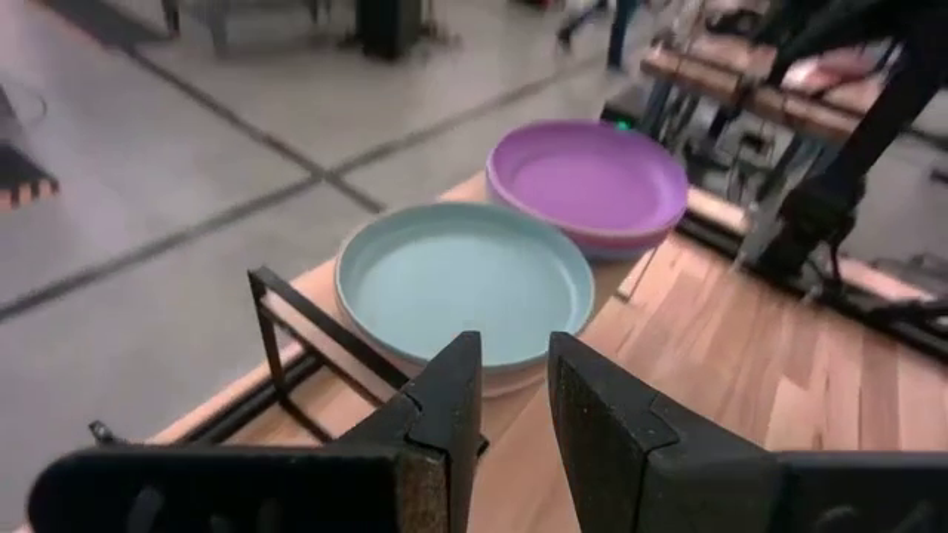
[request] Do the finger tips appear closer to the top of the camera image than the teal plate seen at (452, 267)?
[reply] no
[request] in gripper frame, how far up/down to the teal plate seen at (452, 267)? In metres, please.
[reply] 0.075 meters down
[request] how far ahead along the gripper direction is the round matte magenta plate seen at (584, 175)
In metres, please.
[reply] 0.417 meters
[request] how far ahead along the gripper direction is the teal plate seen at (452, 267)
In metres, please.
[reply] 0.272 meters
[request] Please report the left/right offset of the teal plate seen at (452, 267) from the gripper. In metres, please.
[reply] 0.031 meters to the left
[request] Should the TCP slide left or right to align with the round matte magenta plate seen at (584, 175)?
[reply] right
